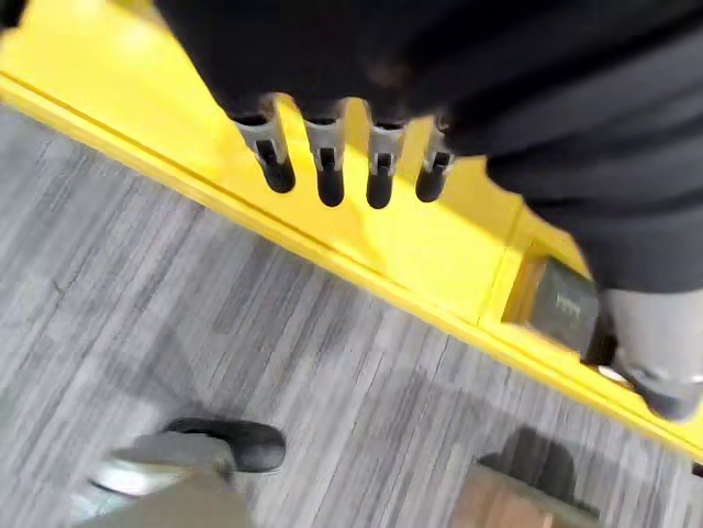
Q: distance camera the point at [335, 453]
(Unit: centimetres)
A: 61 cm
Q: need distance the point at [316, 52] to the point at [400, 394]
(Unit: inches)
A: 26 in
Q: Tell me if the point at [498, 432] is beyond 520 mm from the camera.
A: yes
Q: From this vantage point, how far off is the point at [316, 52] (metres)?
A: 0.07 m
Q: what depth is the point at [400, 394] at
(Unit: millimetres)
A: 667 mm
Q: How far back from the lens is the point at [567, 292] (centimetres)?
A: 51 cm
